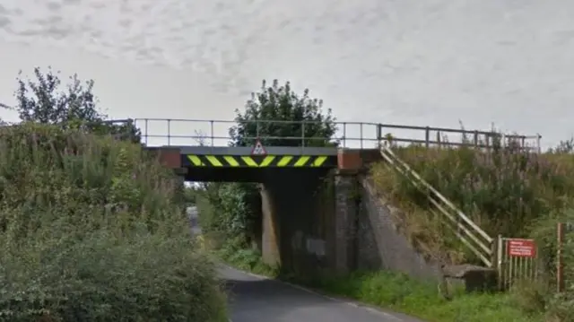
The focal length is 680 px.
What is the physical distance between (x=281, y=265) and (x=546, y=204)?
12.9 m

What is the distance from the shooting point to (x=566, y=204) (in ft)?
48.6

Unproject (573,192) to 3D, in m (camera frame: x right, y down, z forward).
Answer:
(7.60, 0.83, 17.94)

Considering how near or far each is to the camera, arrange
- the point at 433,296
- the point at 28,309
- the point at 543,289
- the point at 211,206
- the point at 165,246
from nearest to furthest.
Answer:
the point at 28,309
the point at 165,246
the point at 543,289
the point at 433,296
the point at 211,206

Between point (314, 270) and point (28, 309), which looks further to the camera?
point (314, 270)

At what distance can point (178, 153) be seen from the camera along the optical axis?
64.2 ft

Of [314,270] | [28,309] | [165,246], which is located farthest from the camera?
[314,270]

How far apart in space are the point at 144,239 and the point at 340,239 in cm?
1251

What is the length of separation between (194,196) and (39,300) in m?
33.0

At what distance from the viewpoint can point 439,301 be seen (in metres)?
14.6

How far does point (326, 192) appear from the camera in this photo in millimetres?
22031

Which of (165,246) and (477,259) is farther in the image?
(477,259)

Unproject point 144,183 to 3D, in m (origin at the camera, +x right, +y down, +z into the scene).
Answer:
(-2.94, 0.46, 13.97)

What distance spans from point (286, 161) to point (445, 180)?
206 inches

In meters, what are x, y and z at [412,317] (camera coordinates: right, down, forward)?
(2.67, 3.33, 14.41)

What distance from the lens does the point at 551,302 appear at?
444 inches

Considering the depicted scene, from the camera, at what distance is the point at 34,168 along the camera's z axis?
13.2 metres

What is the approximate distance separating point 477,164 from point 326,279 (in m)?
5.95

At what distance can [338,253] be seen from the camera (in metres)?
21.2

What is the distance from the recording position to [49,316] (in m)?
6.77

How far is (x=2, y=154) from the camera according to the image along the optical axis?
1325 cm

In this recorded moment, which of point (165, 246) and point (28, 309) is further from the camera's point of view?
point (165, 246)

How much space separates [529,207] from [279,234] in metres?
12.5
